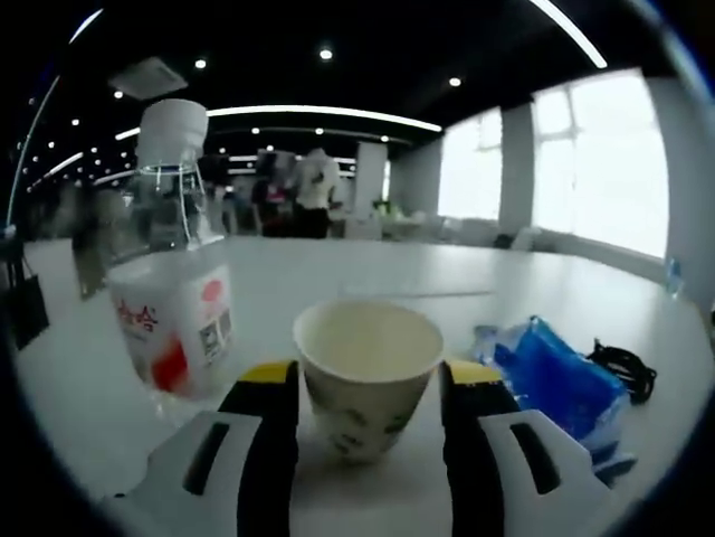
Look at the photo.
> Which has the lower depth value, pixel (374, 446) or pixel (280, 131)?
pixel (374, 446)
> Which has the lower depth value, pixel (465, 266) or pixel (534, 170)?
pixel (465, 266)
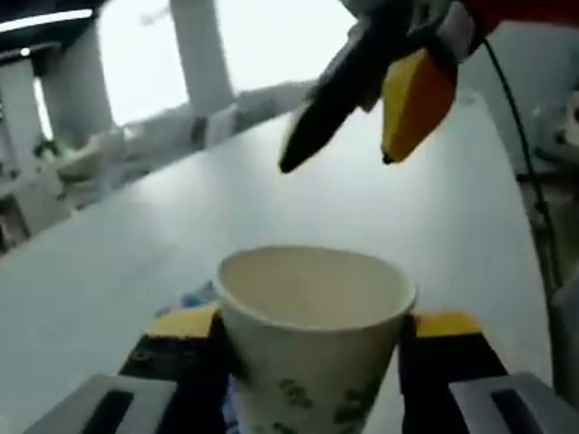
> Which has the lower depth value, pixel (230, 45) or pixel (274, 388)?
pixel (274, 388)
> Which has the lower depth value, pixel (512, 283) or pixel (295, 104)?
pixel (512, 283)
